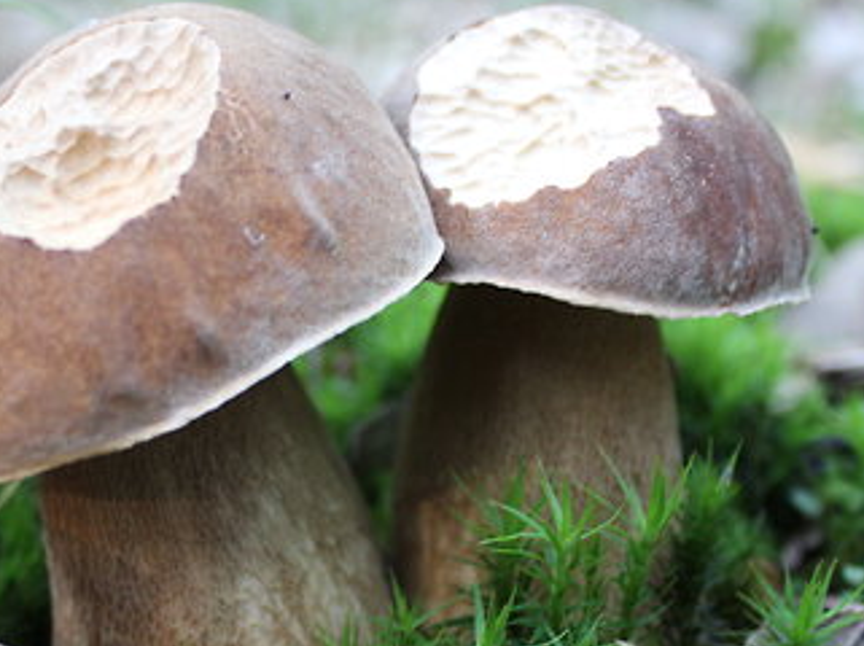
the mushroom stem at pixel (203, 596)-the mushroom at pixel (154, 370) closer to camera = The mushroom
real distance the mushroom stem at pixel (203, 596) to the second mushroom at pixel (569, 265) = 74 mm
camera depth of the second mushroom stem at pixel (520, 423) = 251 mm
